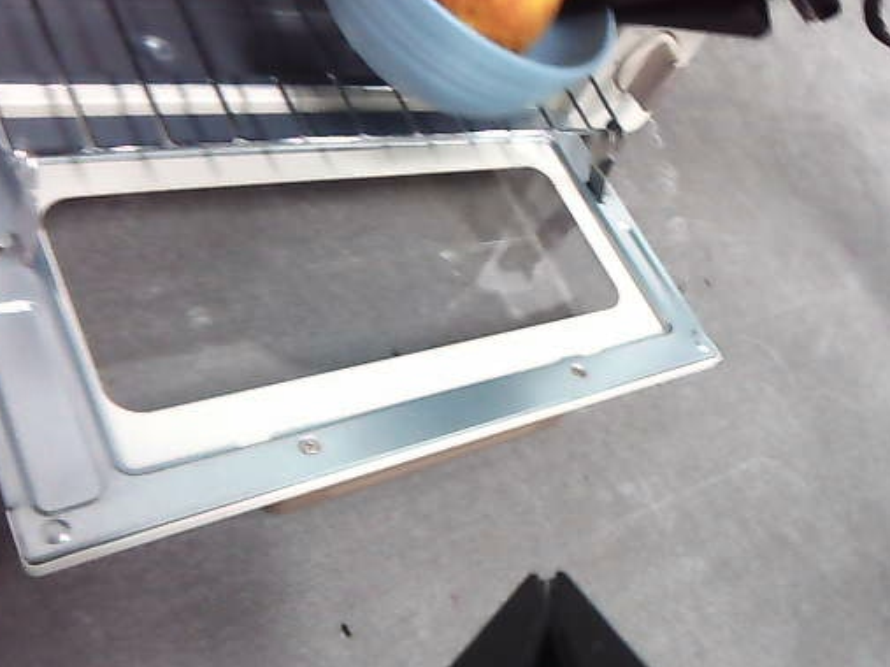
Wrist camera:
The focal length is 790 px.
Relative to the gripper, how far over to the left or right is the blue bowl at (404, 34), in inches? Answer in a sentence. Compared with the fingertips, the blue bowl at (404, 34) sits off to the side by 2.0 in left.
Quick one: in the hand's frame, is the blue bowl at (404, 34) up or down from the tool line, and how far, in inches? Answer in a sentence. The TCP, moving up or down in the gripper's own frame to center on the blue bowl at (404, 34), needs to go 3.7 in up.
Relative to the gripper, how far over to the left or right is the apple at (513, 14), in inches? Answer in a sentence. Compared with the fingertips, the apple at (513, 14) sits off to the side by 0.6 in left.
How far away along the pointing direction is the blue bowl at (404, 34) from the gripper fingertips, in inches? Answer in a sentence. Depth-wise, along the approach, the blue bowl at (404, 34) lies in front of the fingers by 7.9 in.
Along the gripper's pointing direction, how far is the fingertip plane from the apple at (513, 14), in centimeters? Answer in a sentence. Looking down the gripper's axis, the fingertips are behind the apple at (513, 14) by 23.3 cm.
